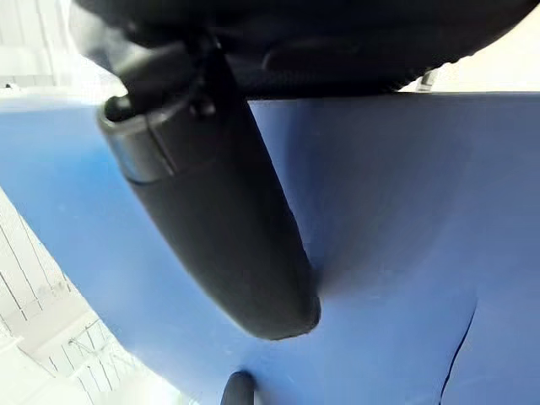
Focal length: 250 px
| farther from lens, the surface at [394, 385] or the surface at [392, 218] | the surface at [394, 385] |
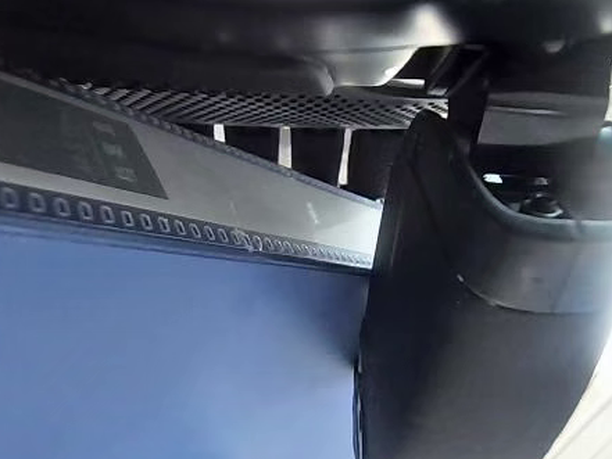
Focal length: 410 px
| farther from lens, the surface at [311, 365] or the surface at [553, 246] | the surface at [311, 365] |
